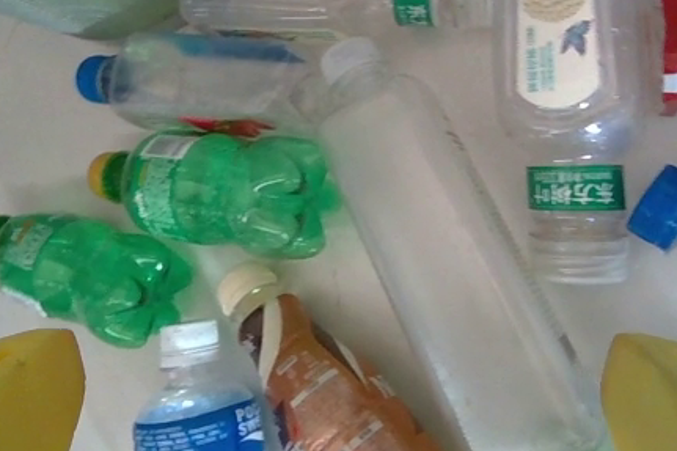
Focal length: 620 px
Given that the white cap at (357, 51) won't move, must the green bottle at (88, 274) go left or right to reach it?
Right

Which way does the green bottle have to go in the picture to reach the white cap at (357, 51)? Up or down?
Up

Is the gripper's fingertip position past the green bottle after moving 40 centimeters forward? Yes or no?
Yes

